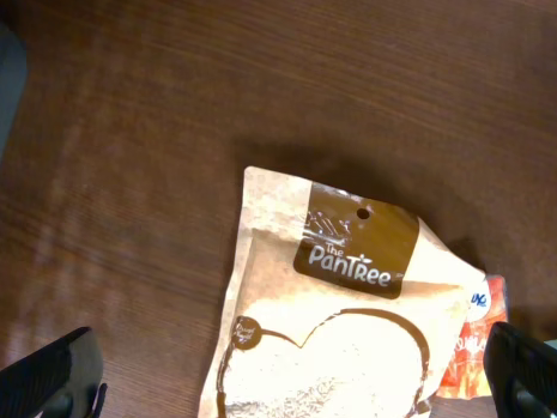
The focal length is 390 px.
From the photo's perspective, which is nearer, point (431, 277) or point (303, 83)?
point (431, 277)

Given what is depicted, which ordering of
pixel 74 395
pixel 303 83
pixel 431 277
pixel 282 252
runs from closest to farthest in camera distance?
pixel 74 395 → pixel 431 277 → pixel 282 252 → pixel 303 83

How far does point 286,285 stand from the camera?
0.834ft

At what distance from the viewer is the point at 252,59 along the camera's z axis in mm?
282

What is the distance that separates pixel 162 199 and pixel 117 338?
0.10 meters

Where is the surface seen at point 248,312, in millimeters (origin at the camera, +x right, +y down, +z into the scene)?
(-20, 69, 263)

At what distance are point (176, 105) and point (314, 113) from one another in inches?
3.92

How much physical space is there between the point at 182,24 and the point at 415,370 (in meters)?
0.29

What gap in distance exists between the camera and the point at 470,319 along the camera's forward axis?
0.24m

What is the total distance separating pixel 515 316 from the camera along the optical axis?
263mm

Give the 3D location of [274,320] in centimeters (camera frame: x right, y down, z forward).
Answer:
(-0.2, 7.4, 25.9)

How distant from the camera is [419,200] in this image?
0.888ft

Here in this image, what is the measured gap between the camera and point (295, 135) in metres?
0.28

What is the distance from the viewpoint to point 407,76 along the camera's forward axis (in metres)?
0.27

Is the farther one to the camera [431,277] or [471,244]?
[471,244]

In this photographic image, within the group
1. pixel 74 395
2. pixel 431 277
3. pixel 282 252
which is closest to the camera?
pixel 74 395

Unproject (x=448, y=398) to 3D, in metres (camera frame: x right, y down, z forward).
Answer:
(0.119, 0.132, 0.264)

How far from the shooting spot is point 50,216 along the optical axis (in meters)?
0.29

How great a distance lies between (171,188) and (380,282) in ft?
0.52

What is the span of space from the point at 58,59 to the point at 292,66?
173mm

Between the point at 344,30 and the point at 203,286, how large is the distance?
8.27 inches

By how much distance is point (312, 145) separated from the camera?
0.910 feet

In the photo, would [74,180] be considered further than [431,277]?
Yes
